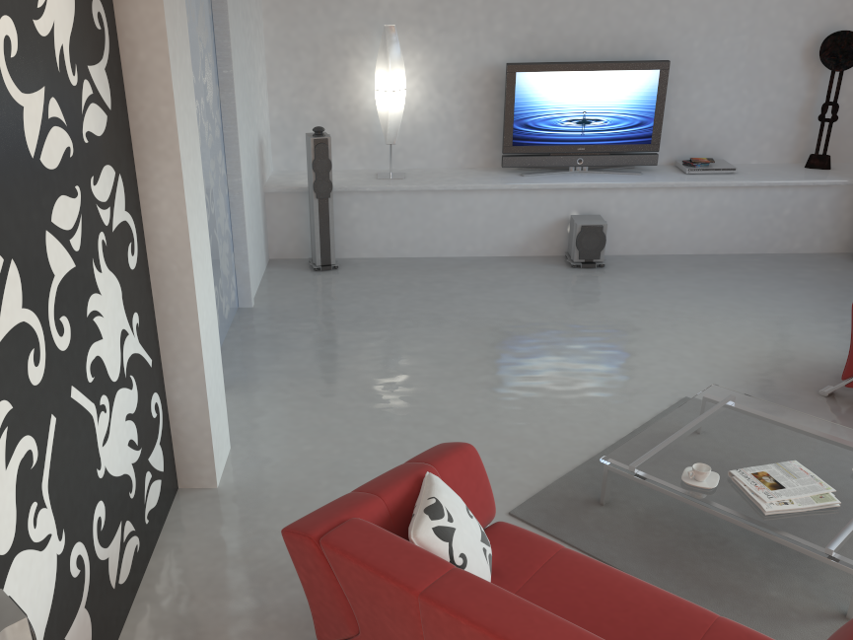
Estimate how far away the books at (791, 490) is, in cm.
380.8
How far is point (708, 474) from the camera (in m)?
3.837
